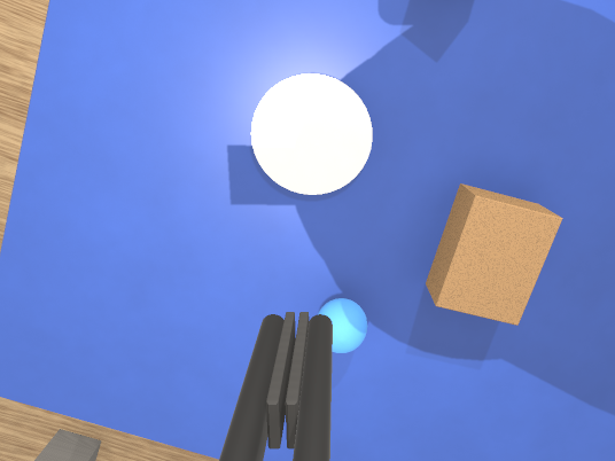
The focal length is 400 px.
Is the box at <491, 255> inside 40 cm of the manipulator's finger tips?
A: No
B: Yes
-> B: Yes
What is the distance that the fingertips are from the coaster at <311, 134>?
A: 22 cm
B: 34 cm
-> A: 22 cm
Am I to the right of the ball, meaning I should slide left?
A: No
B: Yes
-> A: No
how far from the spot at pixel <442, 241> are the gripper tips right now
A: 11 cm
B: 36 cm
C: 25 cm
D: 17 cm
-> C: 25 cm
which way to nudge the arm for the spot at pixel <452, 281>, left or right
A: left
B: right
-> B: right
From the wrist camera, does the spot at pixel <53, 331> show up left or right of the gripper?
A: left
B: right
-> A: left
